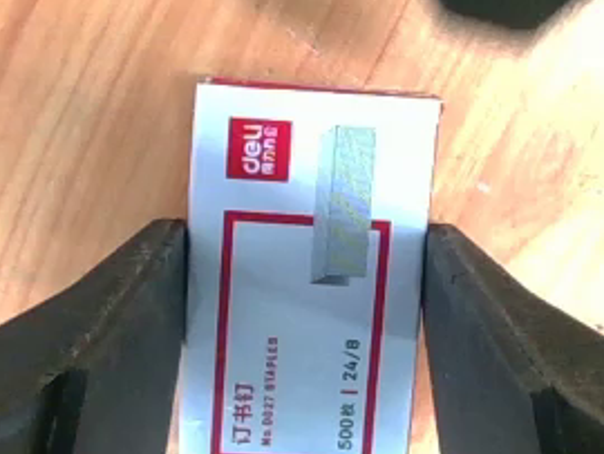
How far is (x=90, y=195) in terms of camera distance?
0.497 feet

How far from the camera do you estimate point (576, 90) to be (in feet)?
0.487

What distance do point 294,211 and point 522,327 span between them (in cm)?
5.1

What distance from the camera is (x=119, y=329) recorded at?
99 millimetres

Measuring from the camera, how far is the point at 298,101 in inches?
5.37

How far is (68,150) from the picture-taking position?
15.0cm

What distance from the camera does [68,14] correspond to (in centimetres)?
14.4

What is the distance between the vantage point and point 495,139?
150 mm

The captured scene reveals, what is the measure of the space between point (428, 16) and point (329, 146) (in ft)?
0.096

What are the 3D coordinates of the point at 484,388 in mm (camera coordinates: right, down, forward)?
(20, 18, 100)

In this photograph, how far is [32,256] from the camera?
6.07 inches

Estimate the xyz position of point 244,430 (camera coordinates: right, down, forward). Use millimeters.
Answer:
(-9, 33, 149)

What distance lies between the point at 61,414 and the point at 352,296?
0.231ft

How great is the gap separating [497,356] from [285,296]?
0.180ft

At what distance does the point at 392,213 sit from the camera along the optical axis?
0.141 metres

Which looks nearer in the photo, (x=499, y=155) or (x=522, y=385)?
(x=522, y=385)

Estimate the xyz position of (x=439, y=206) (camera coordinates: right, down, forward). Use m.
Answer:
(0.024, -0.004, 0.153)

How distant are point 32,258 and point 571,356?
98 millimetres

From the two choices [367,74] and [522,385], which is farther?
[367,74]

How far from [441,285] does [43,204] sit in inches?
2.77

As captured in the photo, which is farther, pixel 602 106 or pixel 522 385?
pixel 602 106
